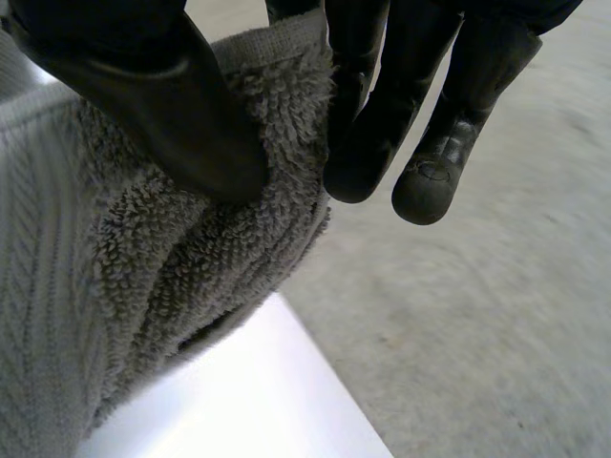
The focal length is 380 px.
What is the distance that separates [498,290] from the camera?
616 millimetres

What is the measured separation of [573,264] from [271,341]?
49.2 cm

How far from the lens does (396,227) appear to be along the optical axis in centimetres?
65.6

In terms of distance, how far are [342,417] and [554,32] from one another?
2.313 feet

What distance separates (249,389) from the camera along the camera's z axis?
514 mm

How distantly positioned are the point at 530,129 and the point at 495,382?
0.418 m

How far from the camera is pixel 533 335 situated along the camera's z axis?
60.3cm

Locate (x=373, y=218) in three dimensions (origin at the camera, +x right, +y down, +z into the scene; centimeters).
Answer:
(12.7, -1.2, 66.6)

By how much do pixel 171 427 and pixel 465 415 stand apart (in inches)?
18.80

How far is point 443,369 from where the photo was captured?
2.094 ft

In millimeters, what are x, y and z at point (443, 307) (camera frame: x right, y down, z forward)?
(240, 139, 638)

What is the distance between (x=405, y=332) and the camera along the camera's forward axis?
0.654 m

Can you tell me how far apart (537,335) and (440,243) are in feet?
0.688

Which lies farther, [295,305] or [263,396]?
[295,305]

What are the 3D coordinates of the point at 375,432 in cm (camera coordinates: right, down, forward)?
(13.0, 36.5, 65.8)

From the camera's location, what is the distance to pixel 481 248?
2.039ft

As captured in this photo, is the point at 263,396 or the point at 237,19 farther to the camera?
the point at 237,19

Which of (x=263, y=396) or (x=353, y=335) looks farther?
(x=353, y=335)

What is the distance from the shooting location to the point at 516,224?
0.608 m

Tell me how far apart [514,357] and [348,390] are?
28.3 cm

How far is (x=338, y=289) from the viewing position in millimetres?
682
